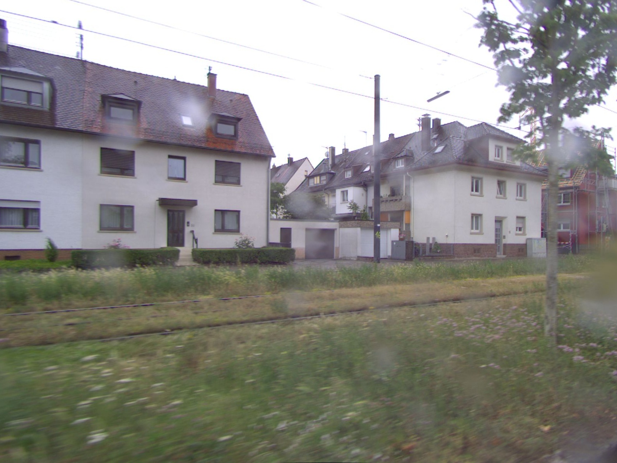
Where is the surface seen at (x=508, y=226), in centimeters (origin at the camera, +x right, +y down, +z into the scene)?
(1644, -37, 3041)

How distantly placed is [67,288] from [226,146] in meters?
14.6

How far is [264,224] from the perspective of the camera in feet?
78.6

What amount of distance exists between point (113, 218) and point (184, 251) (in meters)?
3.94

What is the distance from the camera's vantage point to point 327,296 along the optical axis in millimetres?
9150

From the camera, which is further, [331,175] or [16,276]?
[331,175]

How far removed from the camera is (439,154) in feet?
93.6

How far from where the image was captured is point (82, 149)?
1944 cm

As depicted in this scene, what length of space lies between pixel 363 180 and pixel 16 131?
26.7m

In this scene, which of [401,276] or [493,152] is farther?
[493,152]

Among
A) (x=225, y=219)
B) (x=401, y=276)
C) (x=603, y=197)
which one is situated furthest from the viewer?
(x=603, y=197)

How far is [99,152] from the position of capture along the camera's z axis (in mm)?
19896

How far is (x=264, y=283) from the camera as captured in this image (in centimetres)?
1098

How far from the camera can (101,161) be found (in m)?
19.9

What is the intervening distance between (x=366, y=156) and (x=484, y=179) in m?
14.7

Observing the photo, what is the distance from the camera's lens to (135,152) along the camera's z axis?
20582 mm

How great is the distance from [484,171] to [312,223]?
14.4m

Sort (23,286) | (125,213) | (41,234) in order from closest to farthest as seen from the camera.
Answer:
(23,286) < (41,234) < (125,213)

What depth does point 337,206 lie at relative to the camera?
3840 cm

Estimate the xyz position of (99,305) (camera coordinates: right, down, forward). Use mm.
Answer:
(-4463, 1526, 8373)

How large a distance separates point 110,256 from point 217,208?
6981mm

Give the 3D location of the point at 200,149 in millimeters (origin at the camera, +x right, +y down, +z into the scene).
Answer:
(-6155, -4535, 22131)

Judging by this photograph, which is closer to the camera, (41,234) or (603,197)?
(41,234)
